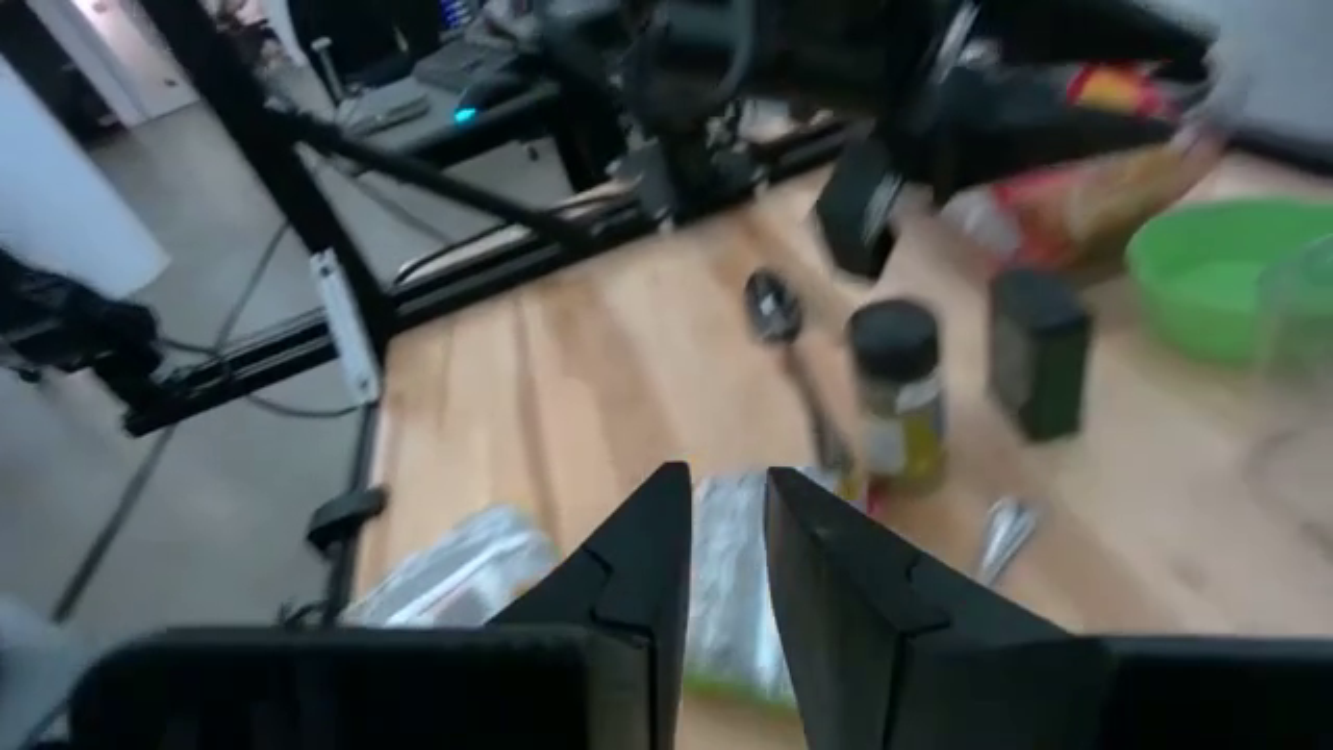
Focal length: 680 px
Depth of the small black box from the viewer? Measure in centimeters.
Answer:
33.1 cm
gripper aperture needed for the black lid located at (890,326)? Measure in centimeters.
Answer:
4.0 cm
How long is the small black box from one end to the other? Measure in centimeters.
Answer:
9.1 cm
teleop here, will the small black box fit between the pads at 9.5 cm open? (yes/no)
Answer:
Yes
